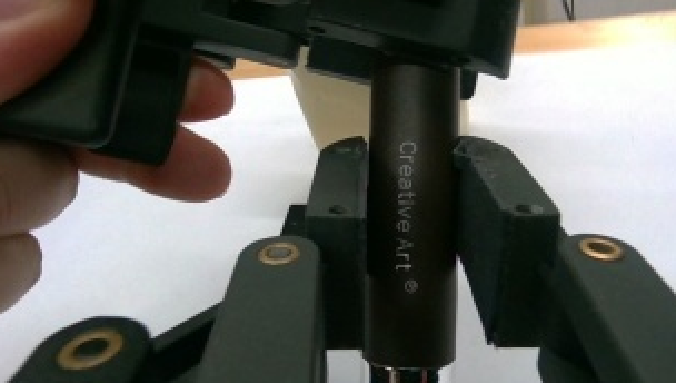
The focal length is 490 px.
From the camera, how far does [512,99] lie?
0.33 meters

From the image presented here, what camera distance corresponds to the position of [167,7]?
0.382ft

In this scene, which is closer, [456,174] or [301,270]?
[301,270]

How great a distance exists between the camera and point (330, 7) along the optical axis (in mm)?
92

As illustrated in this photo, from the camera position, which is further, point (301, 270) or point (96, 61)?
point (96, 61)

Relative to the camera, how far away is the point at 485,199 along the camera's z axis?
8.3cm

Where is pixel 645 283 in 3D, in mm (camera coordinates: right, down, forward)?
(43, 13, 64)

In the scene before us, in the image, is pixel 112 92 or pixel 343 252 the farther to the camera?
pixel 112 92

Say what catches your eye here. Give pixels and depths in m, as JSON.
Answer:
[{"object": "lettered handle", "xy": [414, 246], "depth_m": 0.096}]

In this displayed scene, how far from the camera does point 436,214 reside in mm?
97

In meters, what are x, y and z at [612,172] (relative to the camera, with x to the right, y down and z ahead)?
(0.148, -0.010, 0.248)

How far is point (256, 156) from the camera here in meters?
0.37

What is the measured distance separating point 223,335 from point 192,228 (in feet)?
0.89

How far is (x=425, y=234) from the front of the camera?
97 mm

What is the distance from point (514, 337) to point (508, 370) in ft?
0.38

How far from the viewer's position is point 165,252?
0.31m

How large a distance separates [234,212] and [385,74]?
0.775 feet
